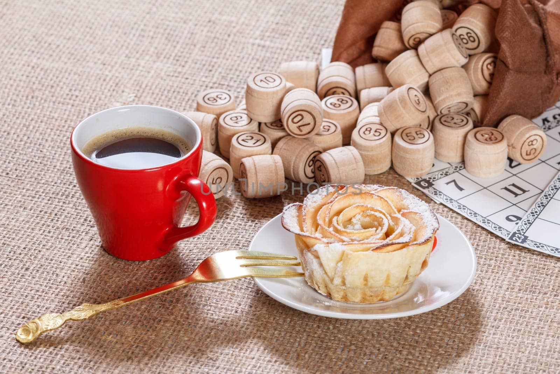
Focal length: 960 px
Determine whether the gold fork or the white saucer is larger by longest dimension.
the gold fork
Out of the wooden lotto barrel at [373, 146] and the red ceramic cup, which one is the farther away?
I'd go with the wooden lotto barrel.
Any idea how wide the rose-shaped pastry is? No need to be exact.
Roughly 7 centimetres.
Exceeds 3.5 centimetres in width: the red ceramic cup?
yes
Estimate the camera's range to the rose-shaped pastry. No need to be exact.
About 43 centimetres from the camera.
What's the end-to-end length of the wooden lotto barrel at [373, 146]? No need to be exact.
Roughly 3 centimetres.
